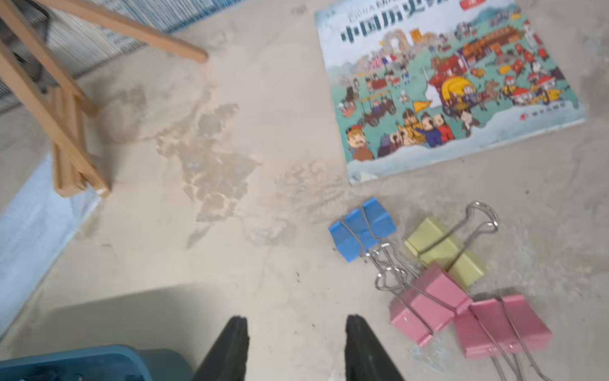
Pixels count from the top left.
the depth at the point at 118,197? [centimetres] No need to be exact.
Approximately 38 centimetres.
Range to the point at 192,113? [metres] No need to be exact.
Approximately 0.38 metres.
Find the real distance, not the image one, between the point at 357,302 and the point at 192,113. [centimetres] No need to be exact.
Approximately 31 centimetres.
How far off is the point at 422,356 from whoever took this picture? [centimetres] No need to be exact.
Approximately 23 centimetres.
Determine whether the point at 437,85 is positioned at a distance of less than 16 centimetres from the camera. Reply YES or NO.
NO.
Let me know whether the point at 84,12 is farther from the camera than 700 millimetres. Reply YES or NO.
NO.
